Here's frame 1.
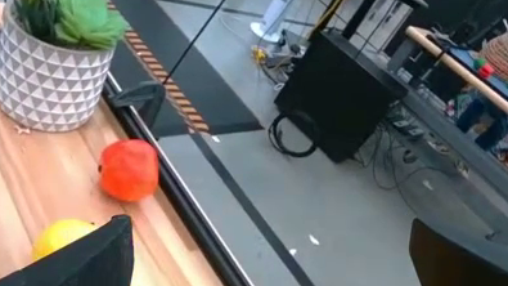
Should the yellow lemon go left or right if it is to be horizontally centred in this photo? Right
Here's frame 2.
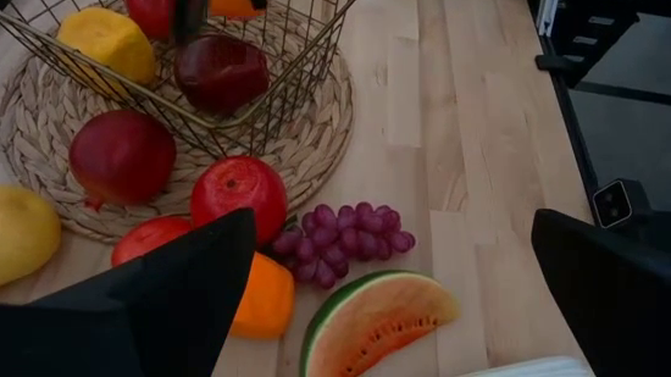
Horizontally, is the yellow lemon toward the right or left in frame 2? Left
